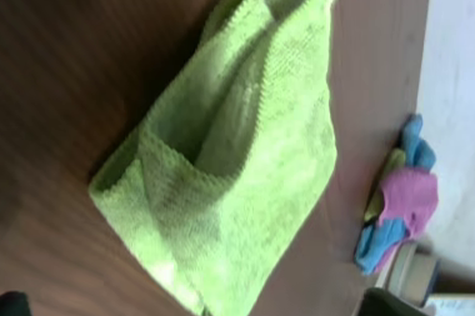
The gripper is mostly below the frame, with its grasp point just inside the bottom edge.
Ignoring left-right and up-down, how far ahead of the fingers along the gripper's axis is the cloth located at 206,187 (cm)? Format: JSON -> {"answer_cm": 3.5}
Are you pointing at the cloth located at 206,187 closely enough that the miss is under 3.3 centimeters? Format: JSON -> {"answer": true}
